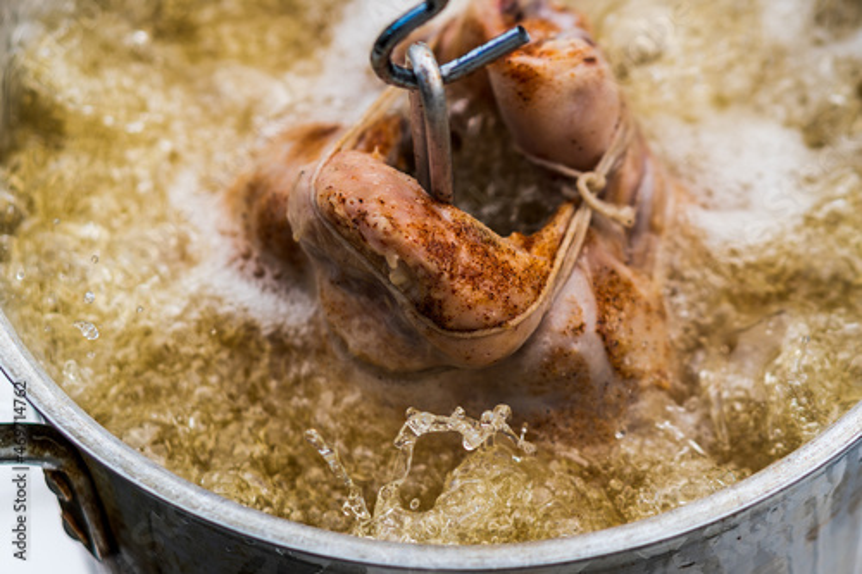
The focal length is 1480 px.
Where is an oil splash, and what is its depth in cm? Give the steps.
Pixel: (406, 459)
Opposite edges: (343, 505), (511, 416)
Apparent size = sqrt((511 - 343)**2 + (505 - 416)**2) = 190 px
Real size ~ 7.5 cm
Distance = focal length * real size / apparent size = 1480 * 7.5 / 190 = 58.4 cm
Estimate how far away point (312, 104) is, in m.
0.747
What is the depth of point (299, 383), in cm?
62.3
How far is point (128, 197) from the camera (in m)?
0.710
